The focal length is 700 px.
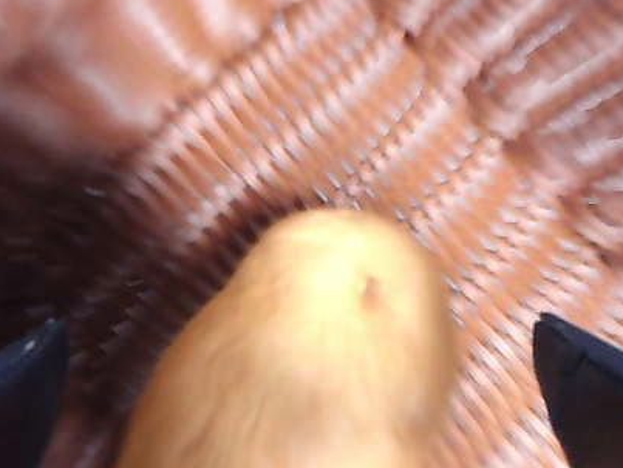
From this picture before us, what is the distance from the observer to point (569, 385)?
0.106 m

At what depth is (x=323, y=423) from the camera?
0.542ft

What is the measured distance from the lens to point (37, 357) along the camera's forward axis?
4.44 inches

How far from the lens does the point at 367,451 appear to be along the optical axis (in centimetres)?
16.8

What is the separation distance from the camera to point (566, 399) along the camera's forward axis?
0.107 metres

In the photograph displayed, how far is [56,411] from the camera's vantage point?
0.360 ft

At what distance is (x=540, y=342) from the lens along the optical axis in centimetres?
12.6

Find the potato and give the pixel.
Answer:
(289, 406)
